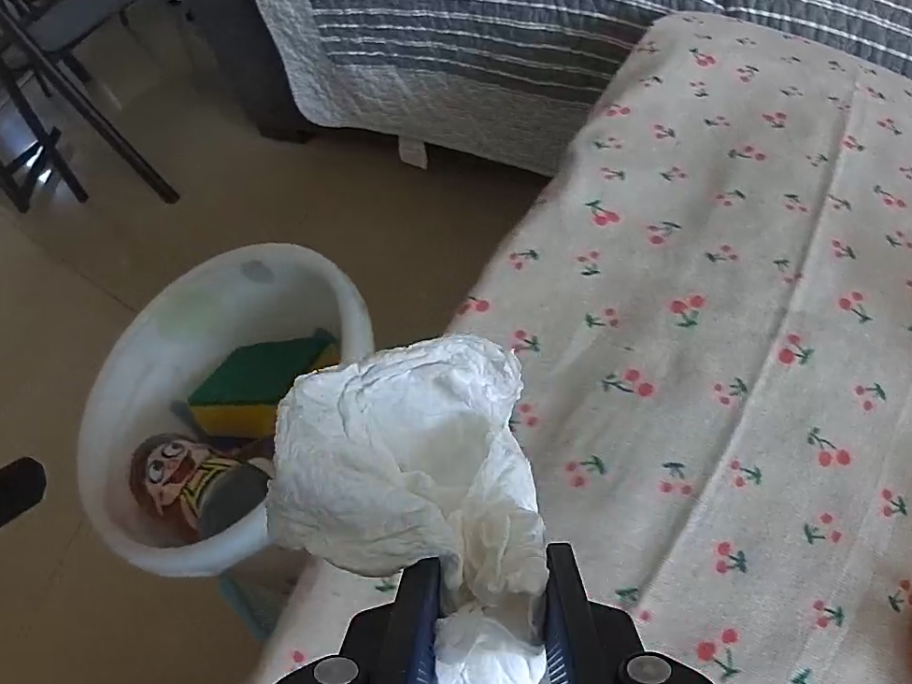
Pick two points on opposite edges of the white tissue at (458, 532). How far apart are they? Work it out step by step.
True size: about 4.9 cm
Edges: (313, 554), (540, 520)
Apparent size = sqrt((540 - 313)^2 + (554 - 520)^2) = 230 px
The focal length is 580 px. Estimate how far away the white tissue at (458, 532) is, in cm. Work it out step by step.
Depth = focal length * true size / apparent size = 580 * 4.9 / 230 = 12.4 cm
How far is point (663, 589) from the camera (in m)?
0.174
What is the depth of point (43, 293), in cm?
86.7
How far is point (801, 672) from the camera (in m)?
0.153
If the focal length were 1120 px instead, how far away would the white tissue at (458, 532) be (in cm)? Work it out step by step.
Depth = focal length * true size / apparent size = 1120 * 4.9 / 230 = 23.9 cm
